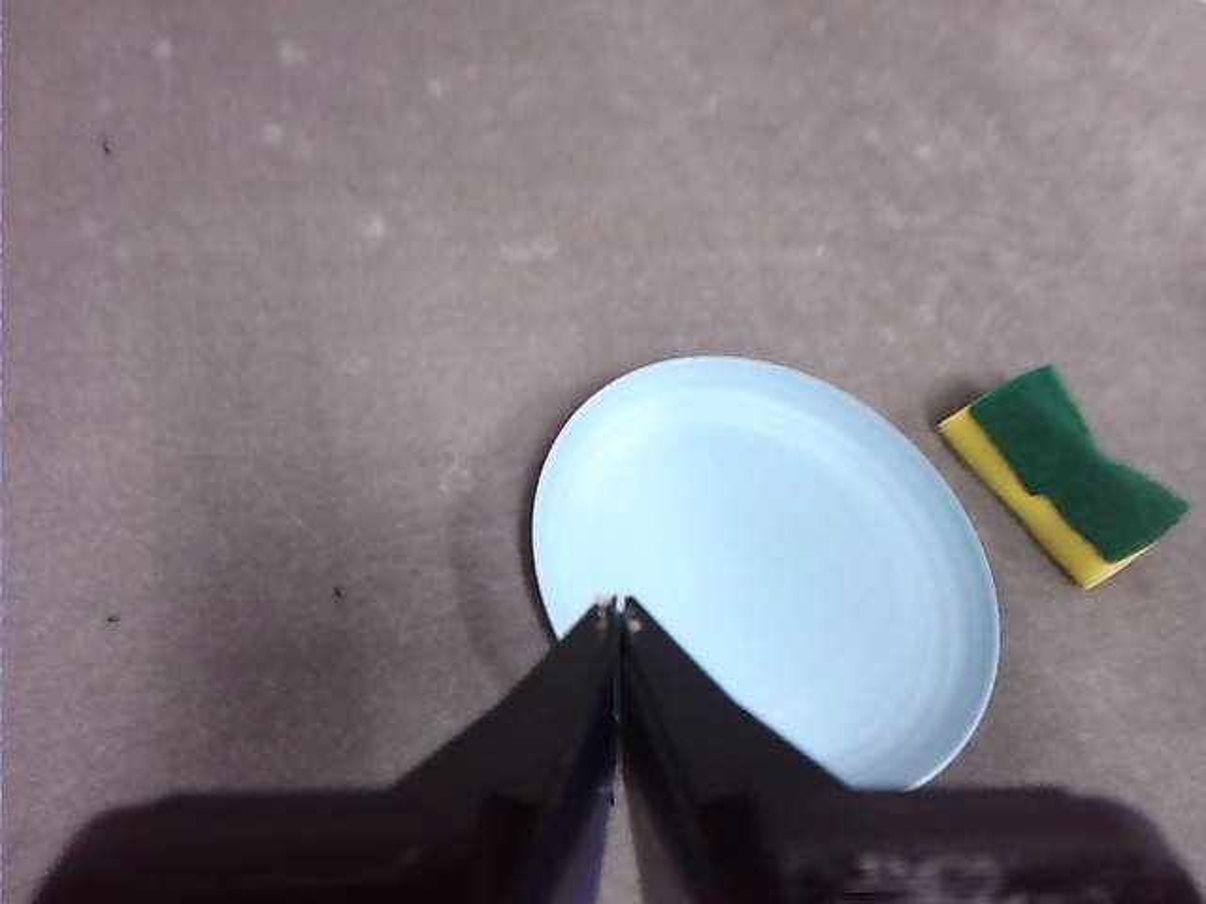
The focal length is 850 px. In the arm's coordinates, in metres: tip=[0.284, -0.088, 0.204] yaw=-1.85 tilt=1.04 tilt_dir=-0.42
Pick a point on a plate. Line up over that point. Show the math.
Plate: pixel (765, 565)
Going straight down, the gripper lands at: (479, 893)
Error right in the image ≈ 0.112 m
Error up in the image ≈ 0.133 m
Image right, in the arm's axes = (cos(yaw), sin(yaw)) = (cos(-1.85), sin(-1.85)) = (-0.276, -0.961)
Image up, in the arm's axes = (-sin(yaw), cos(yaw)) = (0.961, -0.276)
Move = error right × image right + error up × image up = 0.112 × (-0.276, -0.961) + 0.133 × (0.961, -0.276) = (0.097, -0.144) m
Goal = tip + move = (0.284, -0.088) + (0.097, -0.144) = (0.381, -0.232) m
Distance to move = √(0.097² + (-0.144)²) = 0.174 m
Lined up already (within 0.02 m)? 0.174 ≥ 0.02, so no
